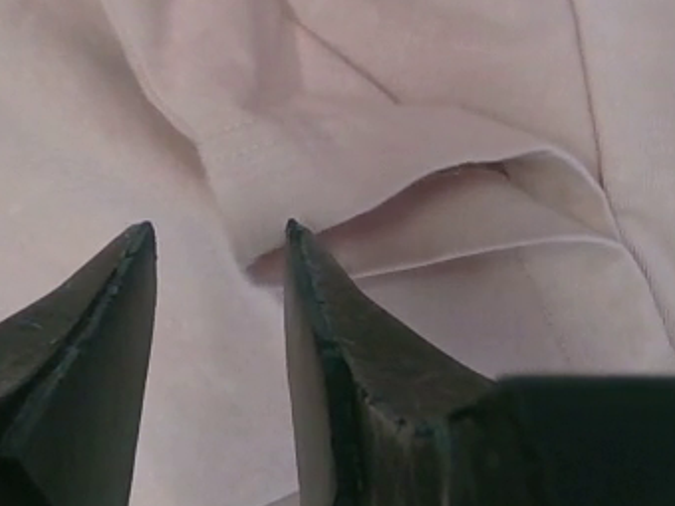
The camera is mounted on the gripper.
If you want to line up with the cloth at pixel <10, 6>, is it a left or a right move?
I'm going with left.

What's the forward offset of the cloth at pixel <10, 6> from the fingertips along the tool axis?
Around 2.6in to go.

